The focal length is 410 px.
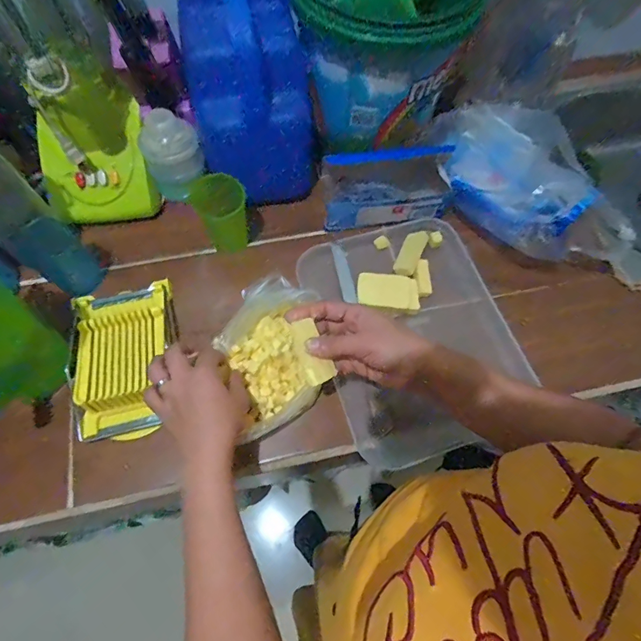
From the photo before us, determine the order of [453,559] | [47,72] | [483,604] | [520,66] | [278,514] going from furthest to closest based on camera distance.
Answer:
1. [278,514]
2. [520,66]
3. [47,72]
4. [453,559]
5. [483,604]

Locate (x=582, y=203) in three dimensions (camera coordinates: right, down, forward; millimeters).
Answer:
(365, -163, 574)

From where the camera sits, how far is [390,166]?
1.840 feet

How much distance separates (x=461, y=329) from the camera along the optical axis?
573mm

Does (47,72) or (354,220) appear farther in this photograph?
(354,220)

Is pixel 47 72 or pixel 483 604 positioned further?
pixel 47 72

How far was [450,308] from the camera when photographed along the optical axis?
567 millimetres

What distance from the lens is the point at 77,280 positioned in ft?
1.798

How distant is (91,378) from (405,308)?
393mm

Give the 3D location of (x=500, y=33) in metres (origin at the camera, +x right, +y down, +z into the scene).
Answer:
(0.246, -0.392, 0.563)

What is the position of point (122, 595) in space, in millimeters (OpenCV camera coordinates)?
(-290, 403, 604)

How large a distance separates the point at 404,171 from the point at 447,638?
1.674ft

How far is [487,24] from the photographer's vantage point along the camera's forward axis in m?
0.567

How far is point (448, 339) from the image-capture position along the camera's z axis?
0.581m

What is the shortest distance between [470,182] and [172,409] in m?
0.487

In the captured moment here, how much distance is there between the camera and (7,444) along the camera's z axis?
19.30 inches

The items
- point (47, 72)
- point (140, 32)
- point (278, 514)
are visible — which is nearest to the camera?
point (47, 72)

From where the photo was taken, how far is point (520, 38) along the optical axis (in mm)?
548

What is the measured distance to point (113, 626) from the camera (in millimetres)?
573

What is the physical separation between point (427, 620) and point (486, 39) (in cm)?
69.1

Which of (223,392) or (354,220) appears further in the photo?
(354,220)

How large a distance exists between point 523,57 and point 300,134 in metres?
0.324

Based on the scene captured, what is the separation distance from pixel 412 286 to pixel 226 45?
1.212ft
